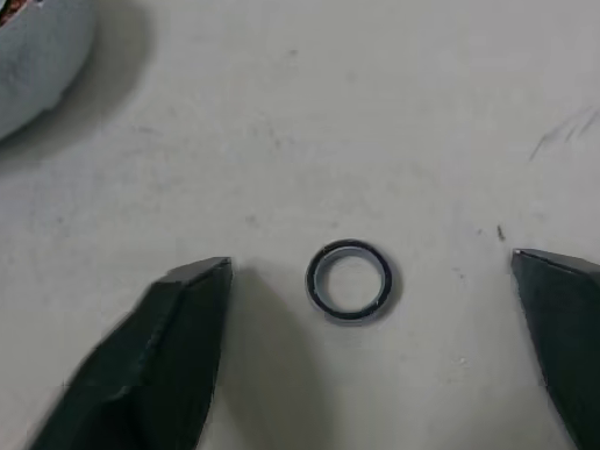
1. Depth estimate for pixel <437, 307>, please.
10.1 centimetres
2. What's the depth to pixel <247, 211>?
11.8 centimetres
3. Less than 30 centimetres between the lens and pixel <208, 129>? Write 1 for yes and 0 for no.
1
